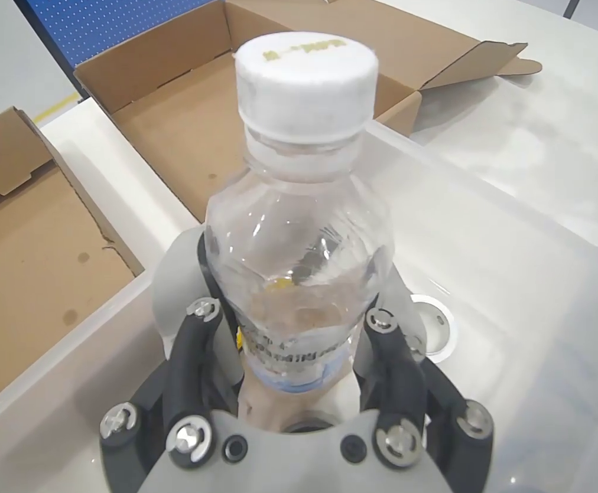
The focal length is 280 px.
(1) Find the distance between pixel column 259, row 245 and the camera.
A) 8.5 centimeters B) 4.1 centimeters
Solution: A)
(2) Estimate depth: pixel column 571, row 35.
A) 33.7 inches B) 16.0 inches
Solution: B)
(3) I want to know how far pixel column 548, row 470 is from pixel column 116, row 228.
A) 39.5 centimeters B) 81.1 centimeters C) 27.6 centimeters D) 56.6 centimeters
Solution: A)
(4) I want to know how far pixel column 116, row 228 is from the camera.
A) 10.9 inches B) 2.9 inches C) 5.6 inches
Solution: A)
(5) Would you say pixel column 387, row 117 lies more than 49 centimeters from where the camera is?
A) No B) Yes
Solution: A)
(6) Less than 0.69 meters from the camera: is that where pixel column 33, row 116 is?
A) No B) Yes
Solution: A)
